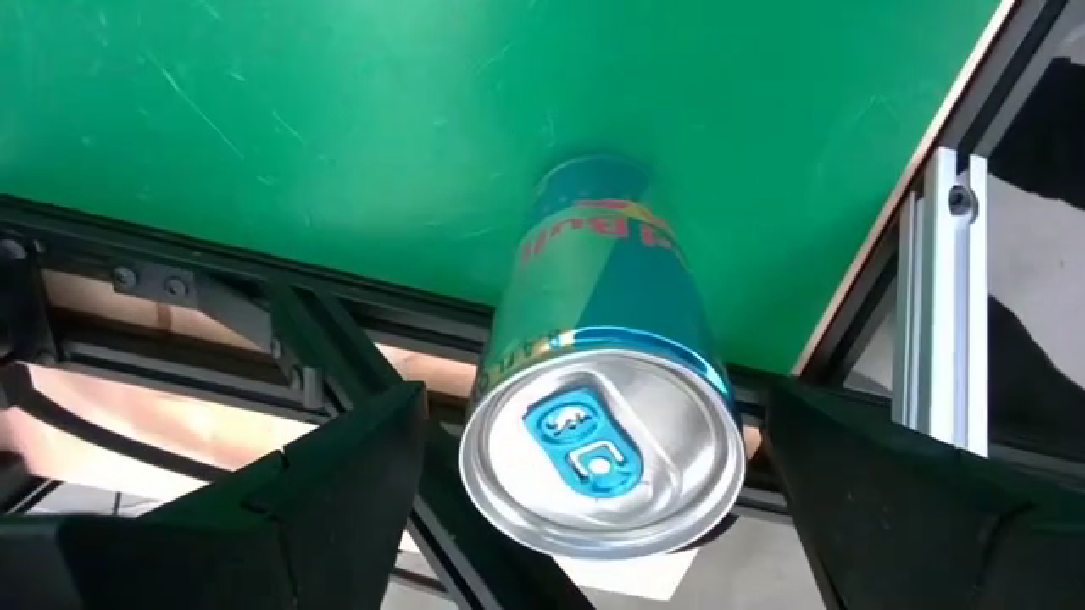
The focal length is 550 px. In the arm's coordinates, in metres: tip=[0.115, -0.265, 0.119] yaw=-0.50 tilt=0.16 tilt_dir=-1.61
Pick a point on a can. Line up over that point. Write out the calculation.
Can: pixel (582, 421)
Where the gripper would land: (589, 369)
Error right in the picture: about -0.001 m
Error up in the picture: about -0.012 m
Picture right, in the arm's axes = (cos(yaw), sin(yaw)) = (cos(-0.50), sin(-0.50)) = (0.878, -0.479)
Picture up, in the arm's axes = (-sin(yaw), cos(yaw)) = (0.479, 0.878)
Move = error right * picture right + error up * picture up = -0.001 * (0.878, -0.479) + (-0.012) * (0.479, 0.878) = (-0.007, -0.010) m
Target = tip + move = (0.115, -0.265) + (-0.007, -0.010) = (0.108, -0.275) m
Distance to move = sqrt((-0.007)^2 + (-0.010)^2) = 0.012 m
Lined up before moving (within 0.02 m)? 0.012 < 0.02, so yes
